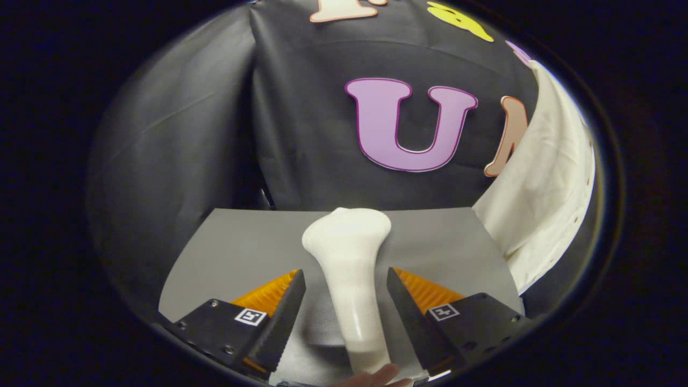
The range from the camera to point (x=377, y=157) is 46.3 cm.
The distance of point (x=387, y=296) from point (x=288, y=156) is about 39.1 cm.
Of point (x=406, y=255) and point (x=387, y=296), the one farther from the camera is point (x=406, y=255).
The camera sees point (x=450, y=220) at a depth of 24.2 cm.
Point (x=323, y=188) appears at a camera distance of 54.1 cm.
